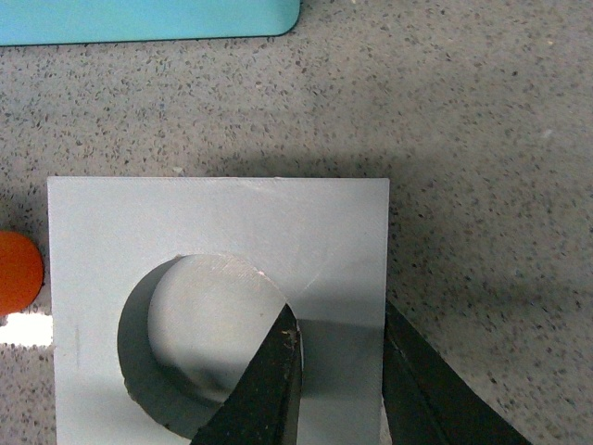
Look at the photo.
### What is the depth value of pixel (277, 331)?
8.3 cm

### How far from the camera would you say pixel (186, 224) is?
9.0 cm

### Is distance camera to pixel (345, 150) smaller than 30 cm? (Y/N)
Y

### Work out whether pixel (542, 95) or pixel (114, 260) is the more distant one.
pixel (542, 95)

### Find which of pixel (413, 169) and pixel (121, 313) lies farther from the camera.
pixel (413, 169)

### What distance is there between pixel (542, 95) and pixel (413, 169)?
6.7 cm

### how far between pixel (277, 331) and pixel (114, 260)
4.6 cm

